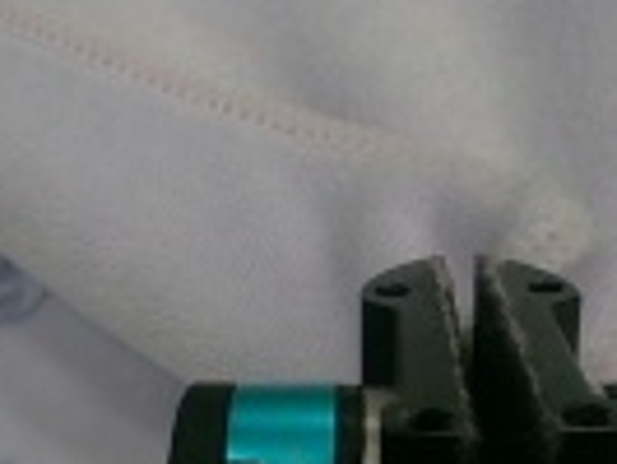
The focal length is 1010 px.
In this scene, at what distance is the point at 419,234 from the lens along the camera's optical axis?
13.1 cm

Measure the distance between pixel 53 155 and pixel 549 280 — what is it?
0.306 feet

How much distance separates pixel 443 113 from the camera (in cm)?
15.5

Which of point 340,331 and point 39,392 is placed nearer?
point 340,331

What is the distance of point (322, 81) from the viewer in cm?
16.6

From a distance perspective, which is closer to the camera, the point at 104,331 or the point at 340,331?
the point at 340,331

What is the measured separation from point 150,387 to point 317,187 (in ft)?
0.13

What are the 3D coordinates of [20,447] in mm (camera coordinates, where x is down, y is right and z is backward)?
(32, -42, -149)

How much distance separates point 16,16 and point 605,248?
0.11 meters

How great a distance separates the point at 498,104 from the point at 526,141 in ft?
0.04

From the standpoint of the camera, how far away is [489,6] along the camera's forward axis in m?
0.17

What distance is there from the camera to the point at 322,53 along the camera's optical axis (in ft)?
0.56

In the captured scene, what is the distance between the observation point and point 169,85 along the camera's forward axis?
0.16 m

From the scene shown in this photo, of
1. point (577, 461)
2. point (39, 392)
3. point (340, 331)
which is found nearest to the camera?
point (577, 461)

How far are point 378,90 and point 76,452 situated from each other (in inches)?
2.84

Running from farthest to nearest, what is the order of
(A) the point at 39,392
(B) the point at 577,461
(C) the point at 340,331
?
1. (A) the point at 39,392
2. (C) the point at 340,331
3. (B) the point at 577,461

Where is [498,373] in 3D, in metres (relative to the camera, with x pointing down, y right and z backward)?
(0.013, 0.017, -0.090)

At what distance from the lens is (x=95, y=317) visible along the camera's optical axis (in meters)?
0.15

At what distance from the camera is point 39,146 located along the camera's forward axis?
165 millimetres

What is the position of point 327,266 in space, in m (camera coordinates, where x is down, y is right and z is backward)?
(0.005, 0.003, -0.135)

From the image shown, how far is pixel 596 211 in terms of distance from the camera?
0.13m

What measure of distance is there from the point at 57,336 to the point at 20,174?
0.03 meters
